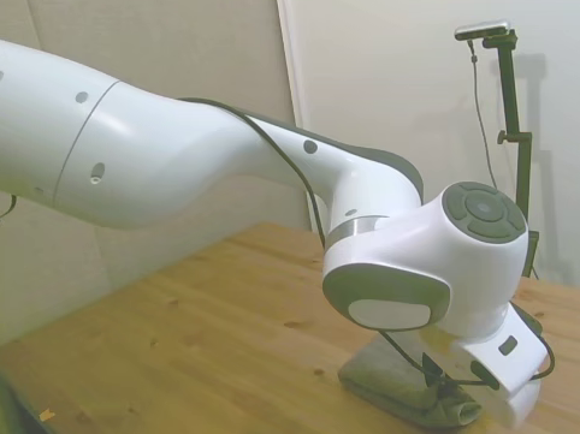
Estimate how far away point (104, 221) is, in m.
0.338
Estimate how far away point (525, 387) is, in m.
0.450
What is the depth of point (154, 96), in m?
0.361
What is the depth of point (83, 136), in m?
0.315
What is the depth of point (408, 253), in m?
0.384
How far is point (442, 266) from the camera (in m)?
0.382
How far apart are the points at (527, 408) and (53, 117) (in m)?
0.483
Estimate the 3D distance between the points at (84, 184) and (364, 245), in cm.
21.6
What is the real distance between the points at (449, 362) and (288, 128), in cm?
31.4
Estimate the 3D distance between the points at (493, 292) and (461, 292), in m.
0.026
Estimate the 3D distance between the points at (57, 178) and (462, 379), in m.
0.443
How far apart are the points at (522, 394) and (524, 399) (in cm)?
0.5
